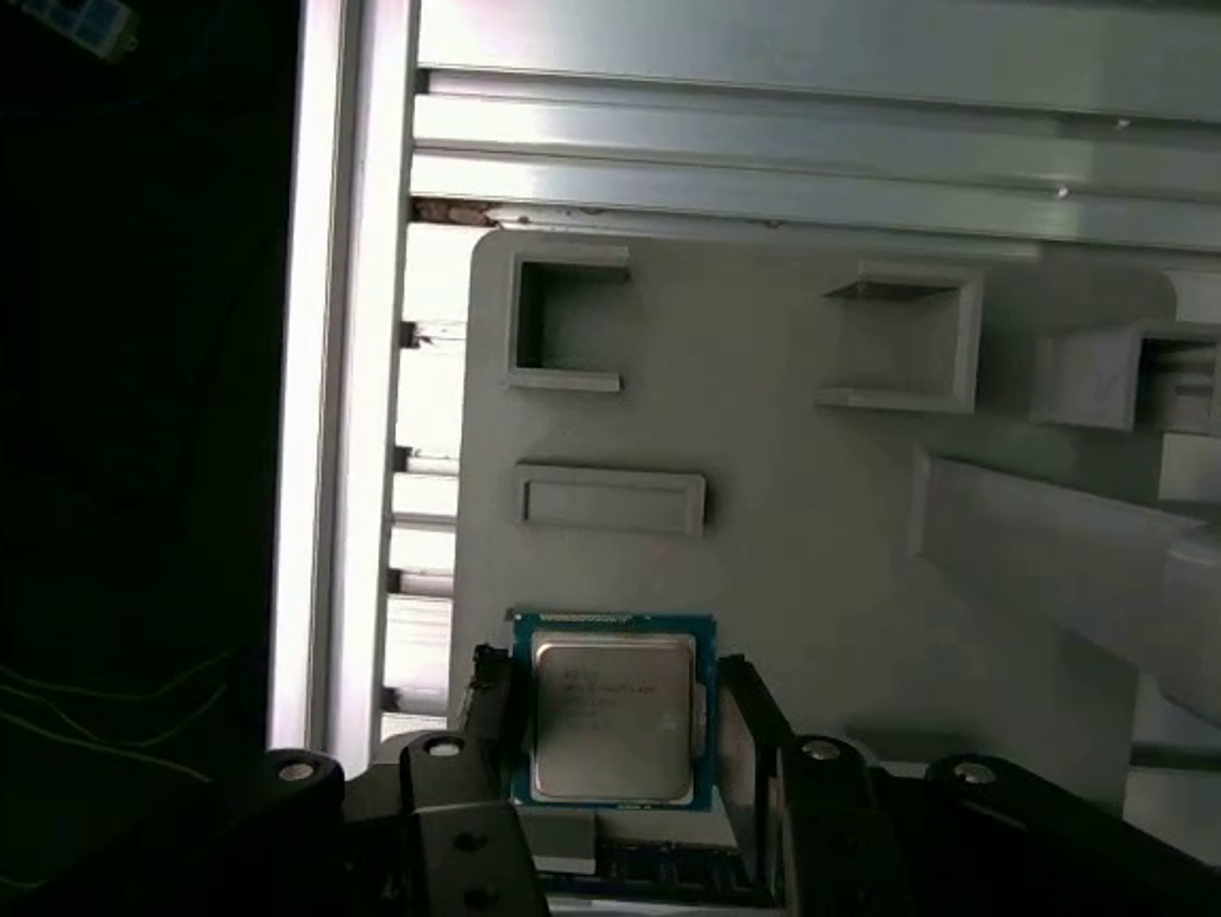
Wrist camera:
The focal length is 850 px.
**Is the small square cpu small enough across to fit a 3 inches opening?**
yes

**Need the farther of the white power strip and the grey parts tray from the camera.**
the white power strip

**Work out how far the small square cpu is from the camera's viewpoint. Spell it out.**
six inches

